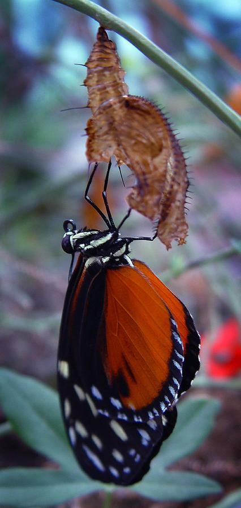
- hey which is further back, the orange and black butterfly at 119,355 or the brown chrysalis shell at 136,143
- It's the orange and black butterfly.
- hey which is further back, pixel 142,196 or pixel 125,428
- It's pixel 125,428.
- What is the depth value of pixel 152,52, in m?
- That's 0.085 meters.
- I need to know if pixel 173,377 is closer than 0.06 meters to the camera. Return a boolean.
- false
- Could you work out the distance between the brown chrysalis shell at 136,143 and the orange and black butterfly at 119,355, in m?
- Roughly 0.033 meters.
